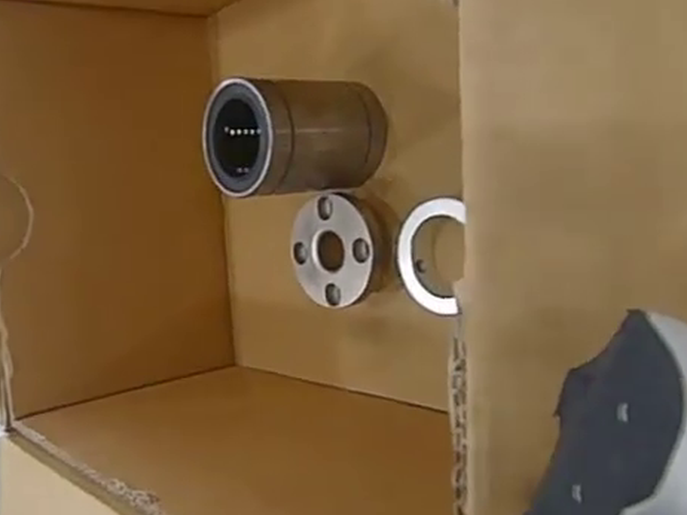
**Split the photo with one vertical cut so the round metal flange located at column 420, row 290 and the dark metal cylinder located at column 274, row 139 land in different parts: is the round metal flange in the left or right part?**
right

**If the photo were cut vertically halfway between the round metal flange and the dark metal cylinder located at column 274, row 139, would the round metal flange be on the right or left piece?**
right

**Plotting raw top-origin pixel (x, y) centers on a standard y-up chart, which point sits nearer the chart's bottom, the round metal flange or the dark metal cylinder located at column 274, row 139?**
the dark metal cylinder

